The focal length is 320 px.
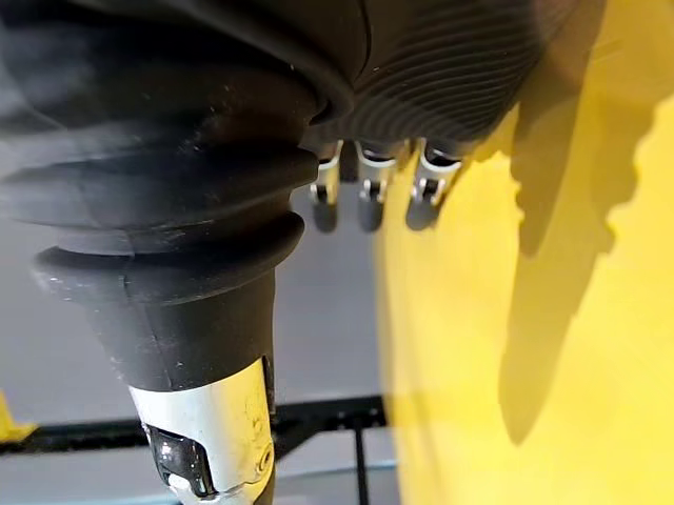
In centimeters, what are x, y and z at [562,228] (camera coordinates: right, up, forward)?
(6.1, 1.0, 8.4)

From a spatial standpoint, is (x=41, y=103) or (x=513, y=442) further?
(x=513, y=442)

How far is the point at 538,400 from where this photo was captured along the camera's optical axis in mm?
100

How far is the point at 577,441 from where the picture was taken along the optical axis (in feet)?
0.277

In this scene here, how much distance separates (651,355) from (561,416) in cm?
3.8

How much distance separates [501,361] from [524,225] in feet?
0.173

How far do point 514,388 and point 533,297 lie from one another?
3.7 cm

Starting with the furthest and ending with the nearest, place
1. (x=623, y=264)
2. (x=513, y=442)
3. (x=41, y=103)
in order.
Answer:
(x=513, y=442)
(x=623, y=264)
(x=41, y=103)

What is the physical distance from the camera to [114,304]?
0.199 feet

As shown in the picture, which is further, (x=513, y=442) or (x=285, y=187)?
(x=513, y=442)

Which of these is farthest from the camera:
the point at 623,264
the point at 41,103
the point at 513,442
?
the point at 513,442

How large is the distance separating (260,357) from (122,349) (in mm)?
32

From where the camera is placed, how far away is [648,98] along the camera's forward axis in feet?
0.191

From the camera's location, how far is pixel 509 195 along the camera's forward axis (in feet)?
0.347

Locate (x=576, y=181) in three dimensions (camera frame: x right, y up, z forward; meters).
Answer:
(0.061, 0.020, 0.078)

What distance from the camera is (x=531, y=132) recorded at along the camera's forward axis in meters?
0.092

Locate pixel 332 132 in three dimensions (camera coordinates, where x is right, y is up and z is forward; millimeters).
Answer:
(1, 40, 96)

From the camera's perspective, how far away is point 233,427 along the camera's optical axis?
0.082m

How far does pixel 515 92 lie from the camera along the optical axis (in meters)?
0.088

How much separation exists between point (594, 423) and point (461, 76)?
9.2 centimetres

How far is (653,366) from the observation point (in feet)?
0.202

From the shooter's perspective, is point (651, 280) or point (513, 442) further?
point (513, 442)
